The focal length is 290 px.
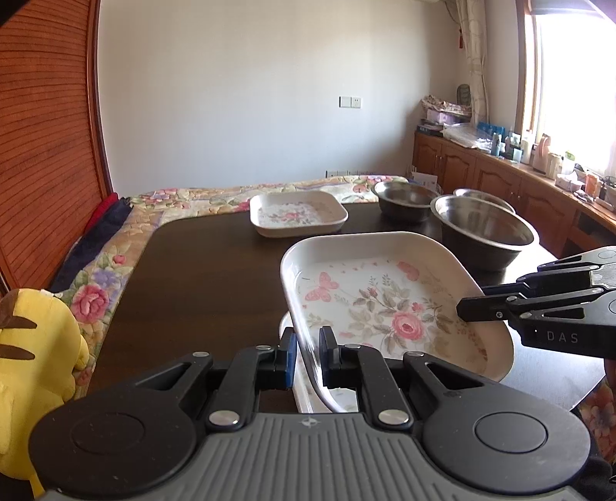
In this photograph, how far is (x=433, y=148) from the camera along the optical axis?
1.905 meters

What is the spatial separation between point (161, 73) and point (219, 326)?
2.087 metres

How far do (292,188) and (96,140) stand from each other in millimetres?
960

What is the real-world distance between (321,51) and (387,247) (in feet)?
6.811

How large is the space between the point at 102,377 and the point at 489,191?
6.078 ft

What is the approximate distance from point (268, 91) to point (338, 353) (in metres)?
2.088

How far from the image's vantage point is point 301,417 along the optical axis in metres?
0.061

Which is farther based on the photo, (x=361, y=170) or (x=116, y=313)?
(x=361, y=170)

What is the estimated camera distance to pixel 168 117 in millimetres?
1657

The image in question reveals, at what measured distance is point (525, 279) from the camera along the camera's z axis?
6.55 inches

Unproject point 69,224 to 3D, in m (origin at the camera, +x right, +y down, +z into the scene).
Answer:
(-0.842, -0.153, 0.727)

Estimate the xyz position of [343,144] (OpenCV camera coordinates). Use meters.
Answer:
(0.250, -0.948, 2.065)

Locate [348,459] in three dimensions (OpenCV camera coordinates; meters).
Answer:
(0.007, 0.037, 0.047)

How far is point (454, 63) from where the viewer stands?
1.766 m

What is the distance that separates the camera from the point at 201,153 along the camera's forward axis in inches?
73.55

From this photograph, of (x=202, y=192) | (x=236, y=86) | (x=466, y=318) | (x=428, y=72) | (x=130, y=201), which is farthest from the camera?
(x=428, y=72)

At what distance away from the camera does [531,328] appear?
124mm

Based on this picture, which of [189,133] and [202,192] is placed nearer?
[202,192]

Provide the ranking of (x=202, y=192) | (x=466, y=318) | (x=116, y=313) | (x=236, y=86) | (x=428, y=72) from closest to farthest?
(x=466, y=318) < (x=116, y=313) < (x=202, y=192) < (x=236, y=86) < (x=428, y=72)

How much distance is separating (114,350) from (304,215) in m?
0.347

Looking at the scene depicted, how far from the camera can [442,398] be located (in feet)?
0.212

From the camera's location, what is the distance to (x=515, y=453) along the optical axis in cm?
3.9
